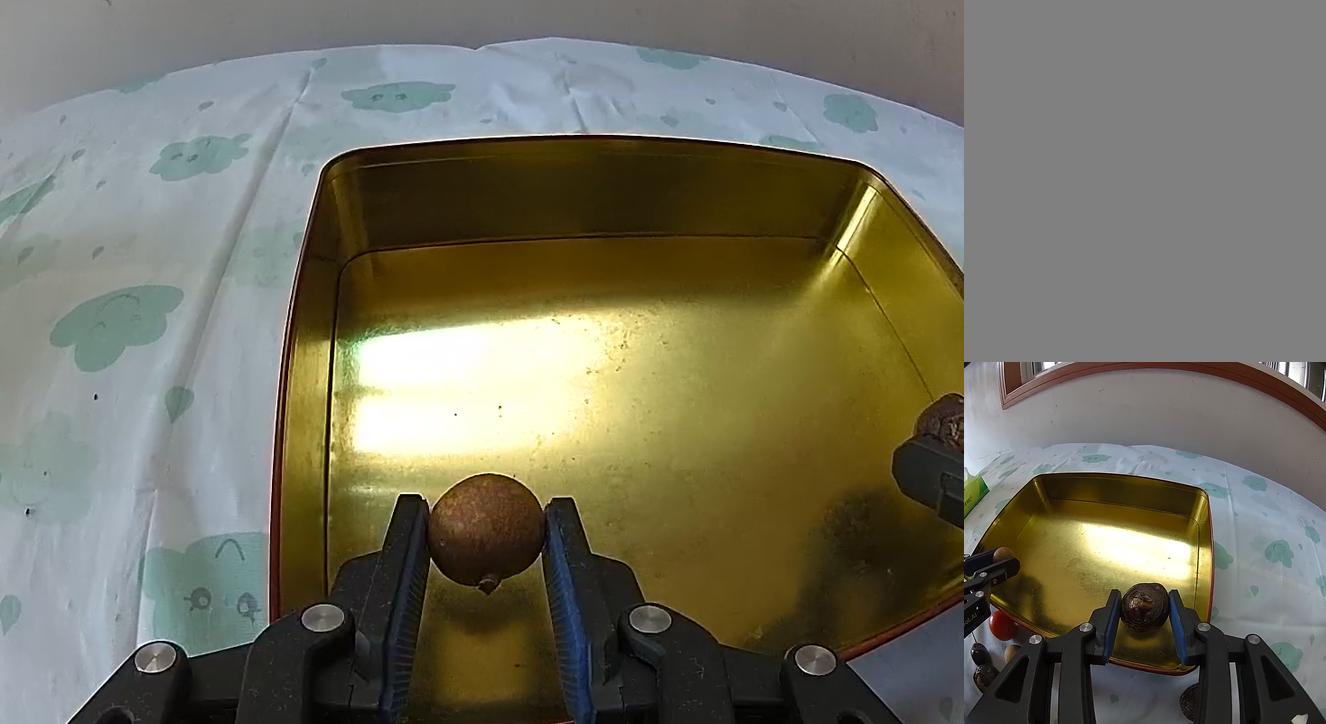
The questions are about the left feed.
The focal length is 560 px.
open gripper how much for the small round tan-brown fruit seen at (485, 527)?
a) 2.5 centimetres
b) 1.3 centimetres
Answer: a
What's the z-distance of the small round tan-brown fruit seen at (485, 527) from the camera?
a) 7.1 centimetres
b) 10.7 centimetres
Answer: b
